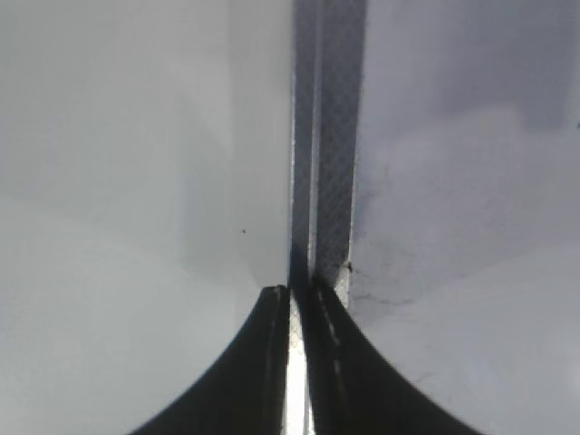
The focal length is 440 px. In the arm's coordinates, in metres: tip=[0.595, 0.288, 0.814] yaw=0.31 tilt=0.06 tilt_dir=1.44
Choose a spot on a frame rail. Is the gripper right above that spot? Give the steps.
Frame rail: pixel (332, 136)
Spot straight below the gripper: (297, 293)
Offset right in the picture ≈ 0.010 m
Offset up in the picture ≈ 0.050 m
Picture right, in the arm's axes = (cos(yaw), sin(yaw)) = (cos(0.31), sin(0.31)) = (0.952, 0.305)
Picture up, in the arm's axes = (-sin(yaw), cos(yaw)) = (-0.305, 0.952)
Move = offset right · picture right + offset up · picture up = 0.010 · (0.952, 0.305) + 0.050 · (-0.305, 0.952) = (-0.006, 0.051) m
Target = tip + move = (0.595, 0.288) + (-0.006, 0.051) = (0.589, 0.339) m
Distance to move = √((-0.006)² + 0.051²) = 0.051 m
Lined up (within 0.02 m)? 0.051 ≥ 0.02, so no
